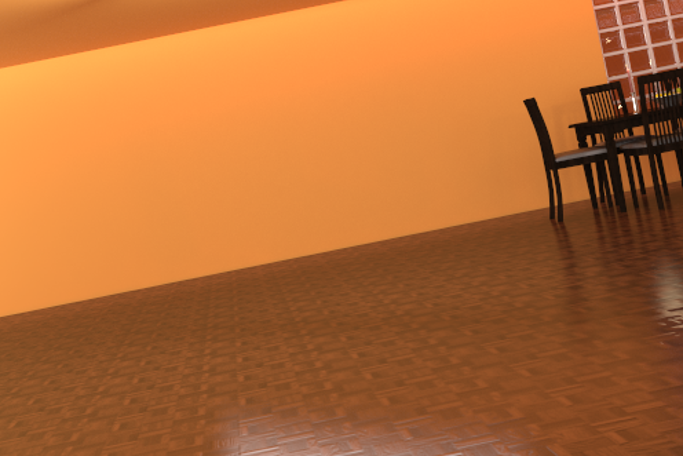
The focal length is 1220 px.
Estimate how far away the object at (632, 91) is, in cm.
773.2
